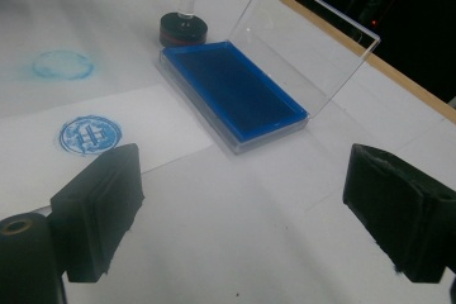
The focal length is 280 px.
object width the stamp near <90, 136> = 4 cm.
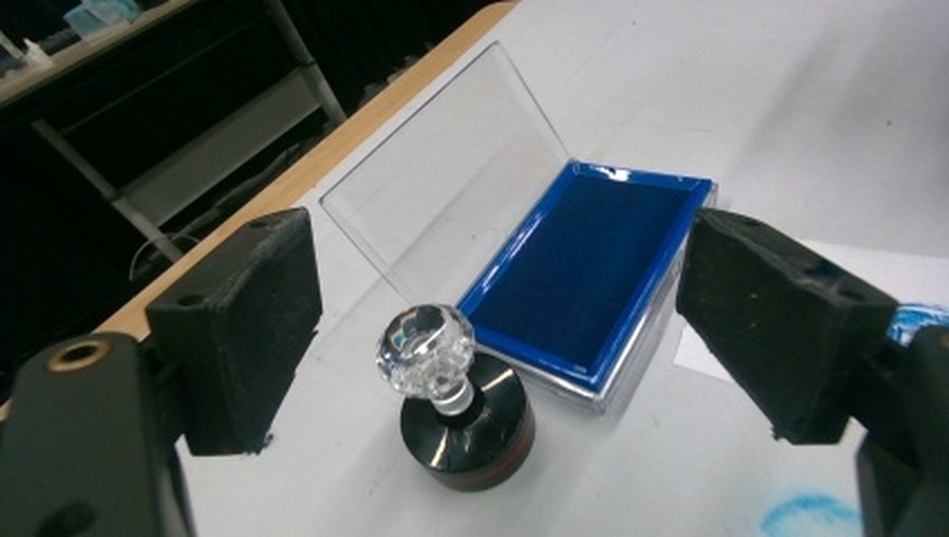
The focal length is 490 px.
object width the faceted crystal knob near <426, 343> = 3 cm.
